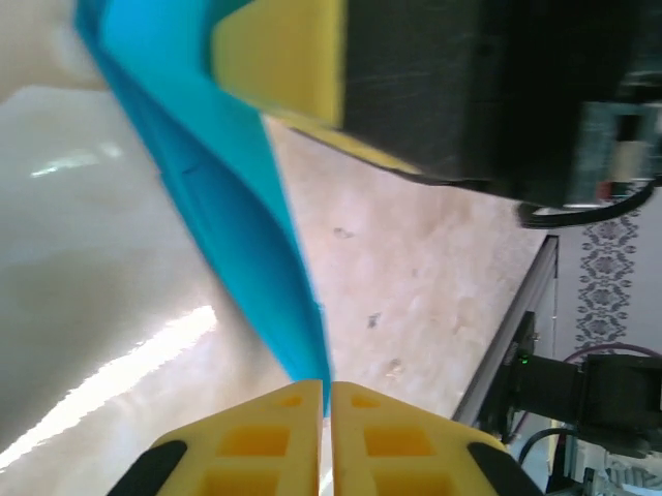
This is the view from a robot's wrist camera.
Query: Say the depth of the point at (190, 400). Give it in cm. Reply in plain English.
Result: Looking through the camera, the point at (190, 400) is about 12.1 centimeters away.
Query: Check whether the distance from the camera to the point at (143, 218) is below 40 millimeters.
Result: No.
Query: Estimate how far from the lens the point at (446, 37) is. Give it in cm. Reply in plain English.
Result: Measured from the camera, the point at (446, 37) is 8.5 centimeters away.
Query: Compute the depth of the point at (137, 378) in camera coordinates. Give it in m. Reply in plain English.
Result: The point at (137, 378) has a depth from the camera of 0.107 meters.
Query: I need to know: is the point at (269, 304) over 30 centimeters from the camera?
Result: No.
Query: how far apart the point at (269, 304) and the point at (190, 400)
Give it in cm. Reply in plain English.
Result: The distance separating the point at (269, 304) and the point at (190, 400) is roughly 3.7 centimeters.
